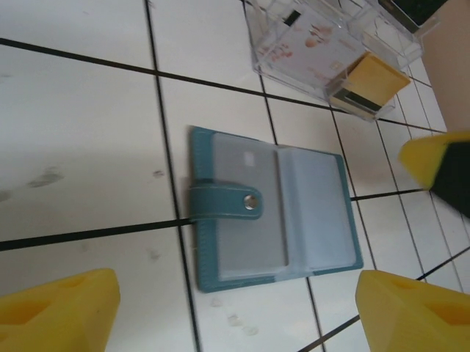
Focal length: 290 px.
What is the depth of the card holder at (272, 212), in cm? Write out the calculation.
Physical size ≈ 9.8 cm
Opposite edges: (263, 142), (281, 279)
Apparent size = √((281 - 263)² + (279 - 142)²) = 138 px
Depth = focal length · physical size / apparent size = 290 · 9.8 / 138 = 20.6 cm
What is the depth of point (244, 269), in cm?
17.8
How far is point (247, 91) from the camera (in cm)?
23.9
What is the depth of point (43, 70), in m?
0.15
